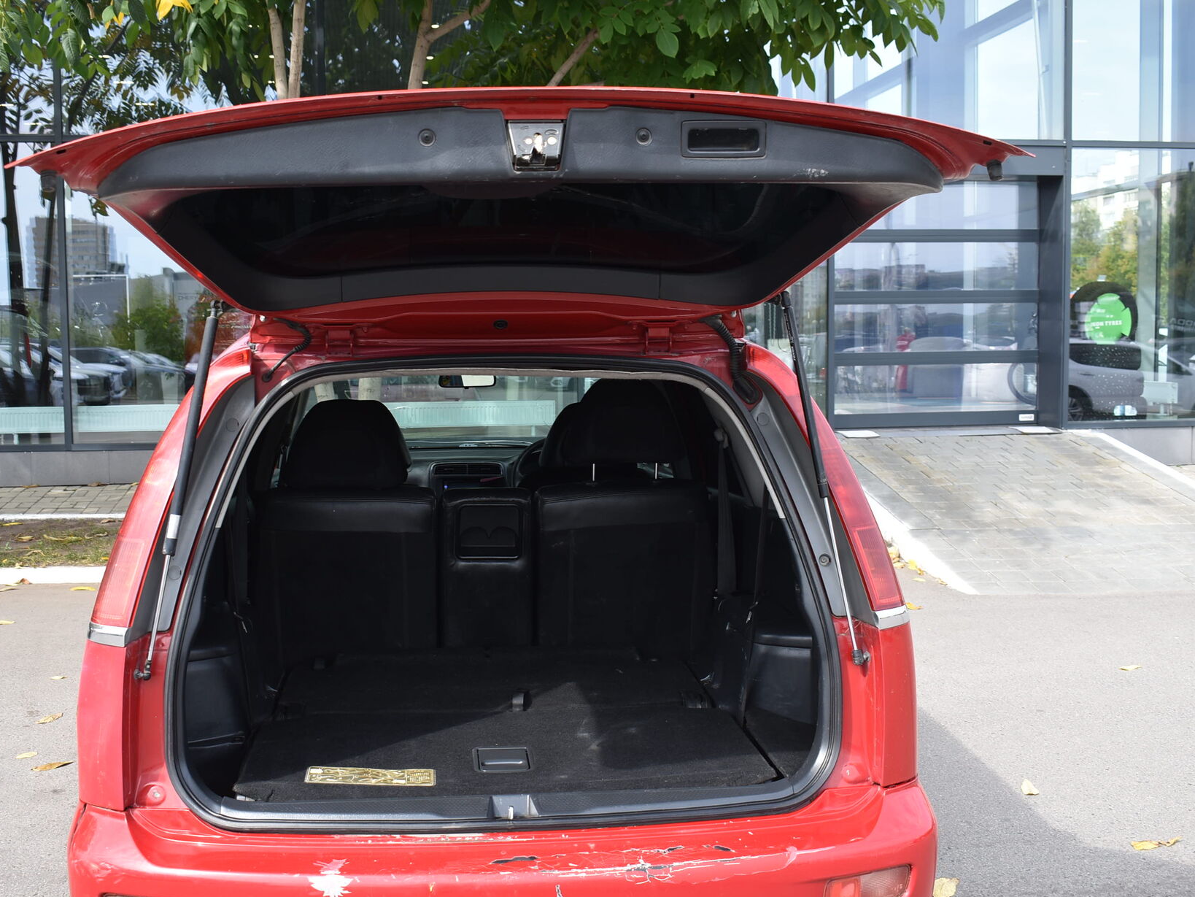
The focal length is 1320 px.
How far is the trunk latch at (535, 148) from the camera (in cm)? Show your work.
Edges: (510, 145), (562, 145)
Real size ≈ 7.1 cm
Size in the image = 562 − 510 = 52 px
Distance from the camera = focal length × real size ÷ size in the image = 1320 × 7.1 ÷ 52 = 180.2 cm
